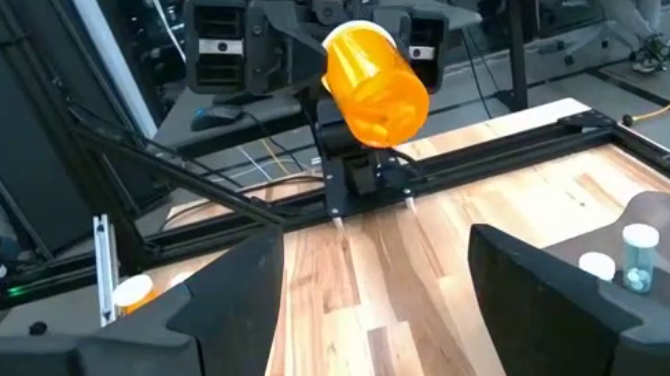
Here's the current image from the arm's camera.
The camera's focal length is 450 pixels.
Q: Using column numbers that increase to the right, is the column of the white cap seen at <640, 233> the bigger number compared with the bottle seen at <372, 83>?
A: yes
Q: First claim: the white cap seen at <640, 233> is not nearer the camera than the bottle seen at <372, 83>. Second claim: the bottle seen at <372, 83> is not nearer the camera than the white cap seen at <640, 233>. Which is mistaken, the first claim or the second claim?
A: the second claim
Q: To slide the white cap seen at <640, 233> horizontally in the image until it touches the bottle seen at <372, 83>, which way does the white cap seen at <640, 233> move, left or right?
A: left
